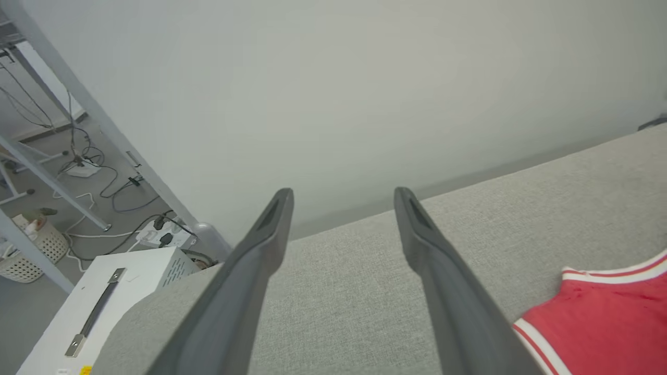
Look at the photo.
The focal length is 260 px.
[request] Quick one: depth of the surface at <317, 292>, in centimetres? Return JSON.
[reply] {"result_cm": 27.7}
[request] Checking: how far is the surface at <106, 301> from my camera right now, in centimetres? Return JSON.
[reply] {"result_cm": 55.1}
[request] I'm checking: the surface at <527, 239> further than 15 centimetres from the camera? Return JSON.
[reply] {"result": true}
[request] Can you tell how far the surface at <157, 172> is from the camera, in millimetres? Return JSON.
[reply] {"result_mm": 470}
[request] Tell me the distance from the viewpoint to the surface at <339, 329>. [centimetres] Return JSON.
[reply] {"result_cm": 24.2}
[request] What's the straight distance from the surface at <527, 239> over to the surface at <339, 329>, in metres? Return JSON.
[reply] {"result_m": 0.225}
